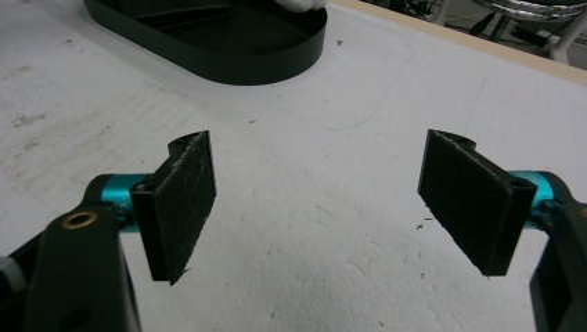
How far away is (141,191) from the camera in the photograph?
7.4 cm

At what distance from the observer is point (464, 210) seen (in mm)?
89

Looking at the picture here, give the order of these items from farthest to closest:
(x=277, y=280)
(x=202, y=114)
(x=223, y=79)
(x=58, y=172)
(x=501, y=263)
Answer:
(x=223, y=79) > (x=202, y=114) > (x=58, y=172) > (x=277, y=280) > (x=501, y=263)

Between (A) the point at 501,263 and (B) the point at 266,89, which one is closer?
(A) the point at 501,263

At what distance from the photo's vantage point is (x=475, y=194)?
0.084 meters

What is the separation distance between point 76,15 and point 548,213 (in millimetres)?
439

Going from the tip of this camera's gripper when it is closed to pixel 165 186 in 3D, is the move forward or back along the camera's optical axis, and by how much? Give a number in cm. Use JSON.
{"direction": "back", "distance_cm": 3.5}

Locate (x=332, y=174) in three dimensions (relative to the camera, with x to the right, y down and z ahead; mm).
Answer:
(27, 6, 207)

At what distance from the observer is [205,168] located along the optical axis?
4.24 inches

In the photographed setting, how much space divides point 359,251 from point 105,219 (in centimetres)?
13.8

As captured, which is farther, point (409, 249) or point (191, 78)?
point (191, 78)

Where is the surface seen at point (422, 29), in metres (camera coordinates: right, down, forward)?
(0.151, -0.158, 0.348)

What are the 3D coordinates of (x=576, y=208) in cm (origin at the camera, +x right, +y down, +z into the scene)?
(6.7, 1.0, 7.0)

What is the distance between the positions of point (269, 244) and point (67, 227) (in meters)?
0.119

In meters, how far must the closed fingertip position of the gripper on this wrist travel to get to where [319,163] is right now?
0.101

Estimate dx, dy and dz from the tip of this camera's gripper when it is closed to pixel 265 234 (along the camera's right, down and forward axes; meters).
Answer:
(-0.025, 0.034, 0.065)

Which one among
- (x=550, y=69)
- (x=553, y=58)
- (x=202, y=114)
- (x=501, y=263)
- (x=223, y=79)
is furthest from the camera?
(x=553, y=58)

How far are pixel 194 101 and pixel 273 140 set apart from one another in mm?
79

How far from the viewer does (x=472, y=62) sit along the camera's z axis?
303mm

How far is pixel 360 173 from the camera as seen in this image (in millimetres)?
209

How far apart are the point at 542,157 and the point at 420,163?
0.097 metres

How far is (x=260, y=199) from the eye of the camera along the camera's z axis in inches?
7.57

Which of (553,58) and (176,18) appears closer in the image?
(176,18)

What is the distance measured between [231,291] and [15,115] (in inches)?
8.78

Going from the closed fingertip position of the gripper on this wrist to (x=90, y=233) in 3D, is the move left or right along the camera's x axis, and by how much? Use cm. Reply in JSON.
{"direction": "left", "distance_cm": 5.2}

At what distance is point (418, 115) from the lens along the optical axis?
24.9 centimetres

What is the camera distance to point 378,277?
6.46 inches
